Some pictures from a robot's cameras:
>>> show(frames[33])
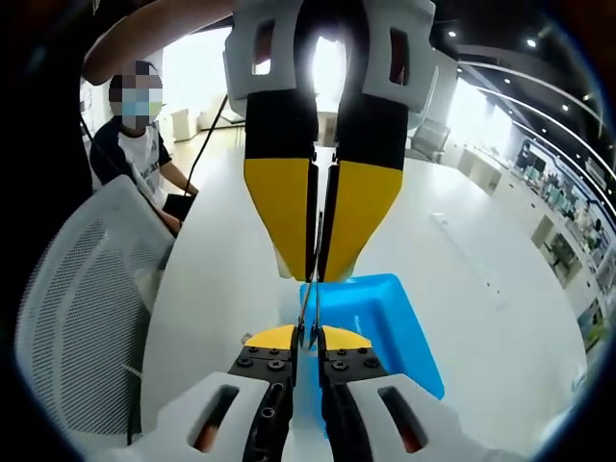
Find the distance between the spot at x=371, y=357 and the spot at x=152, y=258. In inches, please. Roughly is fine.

13 inches

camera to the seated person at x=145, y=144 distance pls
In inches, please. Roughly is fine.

21 inches

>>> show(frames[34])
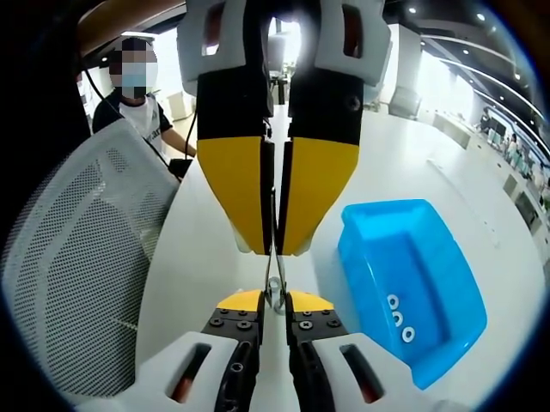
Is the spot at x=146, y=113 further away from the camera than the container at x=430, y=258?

yes

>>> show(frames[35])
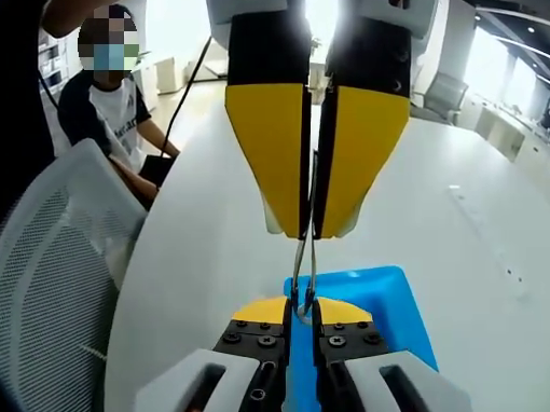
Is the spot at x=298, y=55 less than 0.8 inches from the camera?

no

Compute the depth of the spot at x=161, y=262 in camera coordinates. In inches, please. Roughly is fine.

10 inches

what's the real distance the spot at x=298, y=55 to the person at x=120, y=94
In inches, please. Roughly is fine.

33 inches

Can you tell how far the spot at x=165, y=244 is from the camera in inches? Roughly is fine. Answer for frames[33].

11 inches

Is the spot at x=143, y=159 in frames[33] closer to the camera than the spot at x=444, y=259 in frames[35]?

no

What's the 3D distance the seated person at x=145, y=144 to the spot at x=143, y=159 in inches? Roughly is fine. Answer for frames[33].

2 inches

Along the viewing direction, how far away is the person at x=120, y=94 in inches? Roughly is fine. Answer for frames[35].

23 inches

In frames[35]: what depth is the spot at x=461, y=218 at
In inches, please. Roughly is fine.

13 inches

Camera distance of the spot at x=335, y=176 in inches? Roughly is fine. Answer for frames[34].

2 inches

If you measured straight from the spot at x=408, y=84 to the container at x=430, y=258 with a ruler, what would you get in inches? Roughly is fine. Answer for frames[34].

157 inches

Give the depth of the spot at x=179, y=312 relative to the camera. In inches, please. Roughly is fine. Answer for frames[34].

5 inches

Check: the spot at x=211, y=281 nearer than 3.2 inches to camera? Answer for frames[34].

no

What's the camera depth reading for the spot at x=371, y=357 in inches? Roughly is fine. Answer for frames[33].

3 inches

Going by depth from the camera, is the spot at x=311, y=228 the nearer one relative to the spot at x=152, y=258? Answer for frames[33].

yes

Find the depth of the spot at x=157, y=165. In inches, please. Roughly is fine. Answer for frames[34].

9 inches

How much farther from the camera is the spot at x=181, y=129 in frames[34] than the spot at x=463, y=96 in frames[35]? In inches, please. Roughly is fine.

45 inches

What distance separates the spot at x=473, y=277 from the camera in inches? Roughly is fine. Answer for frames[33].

12 inches

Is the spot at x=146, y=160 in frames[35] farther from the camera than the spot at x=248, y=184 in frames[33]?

yes

